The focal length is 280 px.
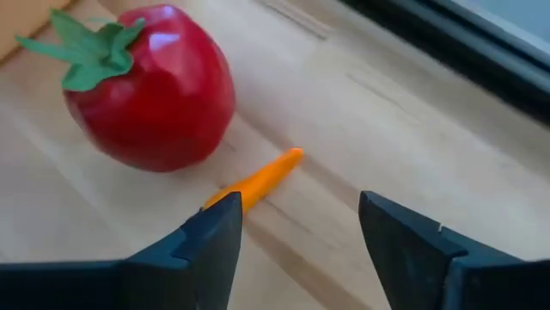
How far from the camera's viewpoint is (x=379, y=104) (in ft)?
0.49

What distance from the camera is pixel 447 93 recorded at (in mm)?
149

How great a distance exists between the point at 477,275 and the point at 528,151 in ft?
0.41

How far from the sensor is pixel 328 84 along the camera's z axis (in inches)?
6.11

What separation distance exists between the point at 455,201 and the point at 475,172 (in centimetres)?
1.8

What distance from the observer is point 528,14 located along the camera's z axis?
0.15 meters

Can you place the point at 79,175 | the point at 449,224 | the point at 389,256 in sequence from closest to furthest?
the point at 389,256 < the point at 449,224 < the point at 79,175

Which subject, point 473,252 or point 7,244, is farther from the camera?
point 7,244

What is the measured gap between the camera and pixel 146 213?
144mm

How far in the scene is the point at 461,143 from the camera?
141mm

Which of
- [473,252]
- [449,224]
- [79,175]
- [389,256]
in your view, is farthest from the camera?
[79,175]

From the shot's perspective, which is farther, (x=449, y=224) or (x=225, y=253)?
(x=449, y=224)

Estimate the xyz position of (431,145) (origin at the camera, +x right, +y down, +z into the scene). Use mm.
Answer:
(78, -6, 142)

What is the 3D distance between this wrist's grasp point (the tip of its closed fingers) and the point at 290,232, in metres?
0.03

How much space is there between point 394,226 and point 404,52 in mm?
115

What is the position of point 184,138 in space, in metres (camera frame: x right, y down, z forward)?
(-0.038, -0.007, 0.109)

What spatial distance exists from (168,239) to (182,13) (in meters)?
0.09

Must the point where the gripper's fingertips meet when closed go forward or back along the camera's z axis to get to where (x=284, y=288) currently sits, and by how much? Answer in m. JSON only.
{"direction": "forward", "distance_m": 0.021}

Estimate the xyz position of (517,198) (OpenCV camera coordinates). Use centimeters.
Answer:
(11.4, 2.0, 13.3)

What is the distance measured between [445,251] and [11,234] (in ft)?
0.66

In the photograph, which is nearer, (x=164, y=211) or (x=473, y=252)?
(x=473, y=252)

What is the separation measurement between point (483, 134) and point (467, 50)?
0.04 metres

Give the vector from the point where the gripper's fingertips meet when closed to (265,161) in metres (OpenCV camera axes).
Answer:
(-0.018, -0.016, 0.038)

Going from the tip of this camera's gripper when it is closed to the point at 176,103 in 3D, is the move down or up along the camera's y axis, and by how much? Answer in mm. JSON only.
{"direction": "up", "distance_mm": 37}

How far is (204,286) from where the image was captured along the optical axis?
0.06 m

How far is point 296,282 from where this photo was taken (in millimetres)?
131

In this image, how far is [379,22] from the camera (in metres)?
0.16
